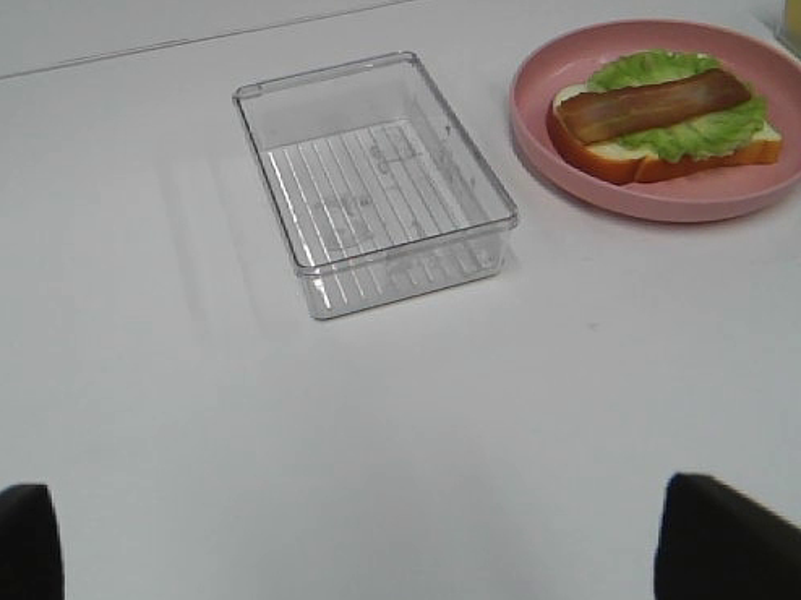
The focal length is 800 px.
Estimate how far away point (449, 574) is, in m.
0.369
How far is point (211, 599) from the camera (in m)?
0.367
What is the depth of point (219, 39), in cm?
68.5
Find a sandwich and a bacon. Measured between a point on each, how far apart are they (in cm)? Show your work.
Sandwich: at (660, 115), depth: about 53.9 cm
Bacon: at (595, 117), depth: about 54.0 cm
Offset across the image: about 4.3 cm
Depth offset = 54.0 - 53.9 = 0.1 cm
Total distance = sqrt(offset across the image^2 + depth offset^2) = sqrt(4.3^2 + 0.1^2) = 4.3 cm
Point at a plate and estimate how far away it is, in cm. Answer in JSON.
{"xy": [722, 193], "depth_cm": 52.3}
